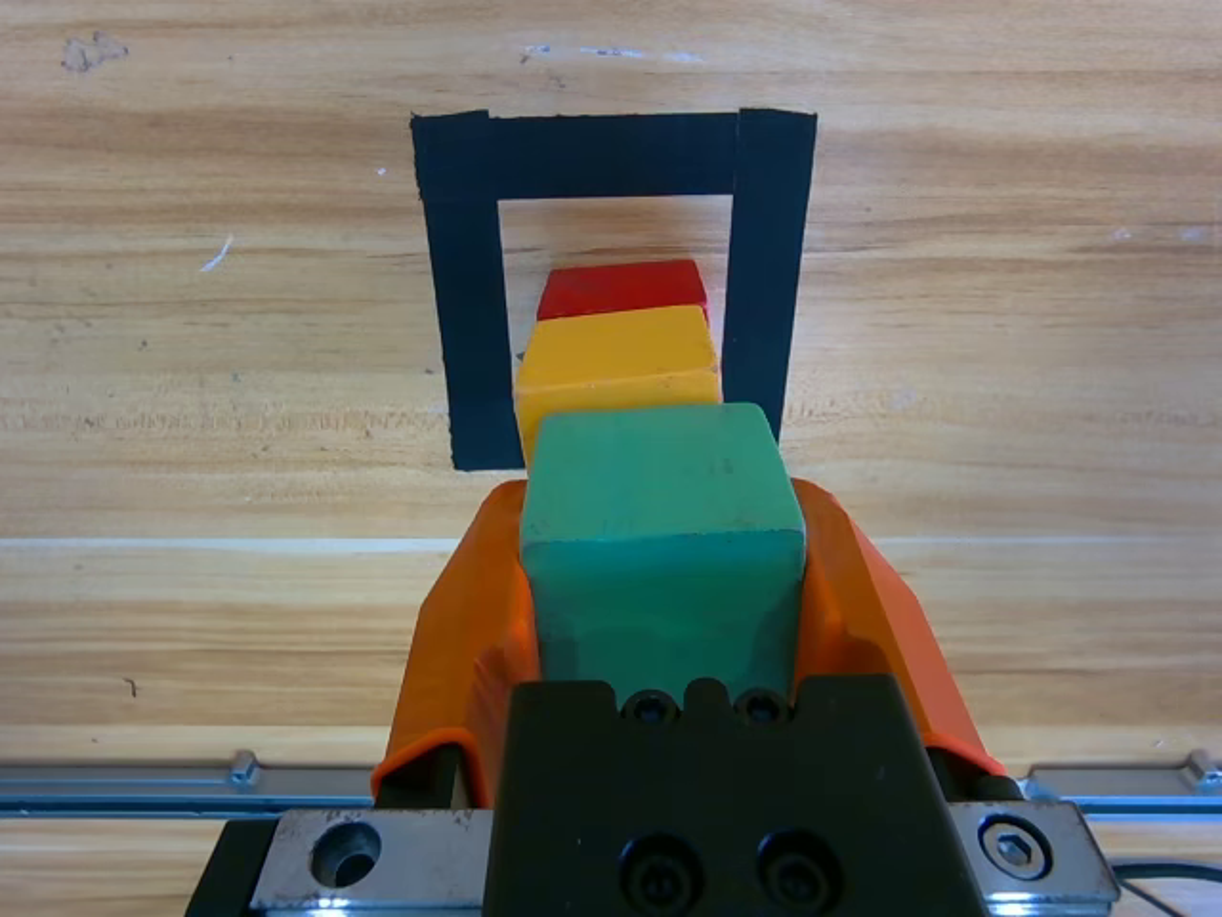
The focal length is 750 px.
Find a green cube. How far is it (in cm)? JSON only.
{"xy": [657, 526], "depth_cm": 11.0}
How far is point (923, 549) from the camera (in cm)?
25.4
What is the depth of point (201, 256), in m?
0.207
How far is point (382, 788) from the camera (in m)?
0.084
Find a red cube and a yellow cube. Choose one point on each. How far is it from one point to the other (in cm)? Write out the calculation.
Red cube: at (623, 289), depth ≈ 18.7 cm
Yellow cube: at (615, 360), depth ≈ 14.6 cm
Gap across the image ≈ 2.3 cm
Depth gap = 18.7 − 14.6 = 4.1 cm
Total distance = √(gap across the image² + depth gap²) = √(2.3² + 4.1²) = 4.7 cm
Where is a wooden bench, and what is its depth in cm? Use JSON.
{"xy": [209, 383], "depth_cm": 22.6}
